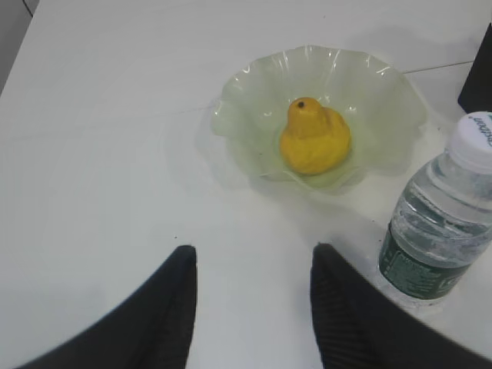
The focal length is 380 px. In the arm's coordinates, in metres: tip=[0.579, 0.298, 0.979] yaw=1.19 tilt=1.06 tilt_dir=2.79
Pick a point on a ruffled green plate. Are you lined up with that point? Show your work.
Ruffled green plate: pixel (361, 85)
Spot straight below the gripper: below the image
Error right in the image ~ 0.122 m
Error up in the image ~ 0.314 m
Image right, in the arm's axes = (cos(yaw), sin(yaw)) = (cos(1.19), sin(1.19)) = (0.372, 0.928)
Image up, in the arm's axes = (-sin(yaw), cos(yaw)) = (-0.928, 0.372)
Move = error right * image right + error up * image up = 0.122 * (0.372, 0.928) + 0.314 * (-0.928, 0.372) = (-0.246, 0.230) m
New position = tip + move = (0.579, 0.298) + (-0.246, 0.230) = (0.333, 0.528) m
Distance to move = sqrt((-0.246)**2 + 0.230**2) = 0.337 m
Lined up (within 0.02 m)? 0.337 >= 0.02, so no
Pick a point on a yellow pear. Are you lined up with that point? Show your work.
Yellow pear: pixel (314, 139)
Spot straight below the gripper: below the image
Error right in the image ~ 0.053 m
Error up in the image ~ 0.207 m
Image right, in the arm's axes = (cos(yaw), sin(yaw)) = (cos(1.19), sin(1.19)) = (0.372, 0.928)
Image up, in the arm's axes = (-sin(yaw), cos(yaw)) = (-0.928, 0.372)
Move = error right * image right + error up * image up = 0.053 * (0.372, 0.928) + 0.207 * (-0.928, 0.372) = (-0.172, 0.126) m
New position = tip + move = (0.579, 0.298) + (-0.172, 0.126) = (0.407, 0.424) m
Distance to move = sqrt((-0.172)**2 + 0.126**2) = 0.213 m
Lined up (within 0.02 m)? 0.213 >= 0.02, so no
